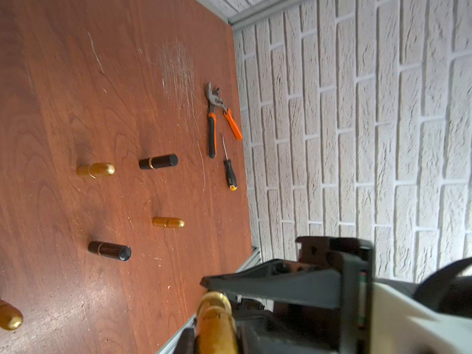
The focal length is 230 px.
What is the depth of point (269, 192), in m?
0.839
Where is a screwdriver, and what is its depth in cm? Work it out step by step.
Pixel: (232, 182)
Edge pixels: (221, 134), (233, 190)
Apparent span = √((233 − 221)² + (190 − 134)²) = 57 px
Real span ≈ 15.9 cm
Distance = focal length × real span ÷ apparent span = 230 × 15.9 ÷ 57 = 64.2 cm
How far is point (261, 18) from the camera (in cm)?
70.7
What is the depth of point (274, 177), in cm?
81.7
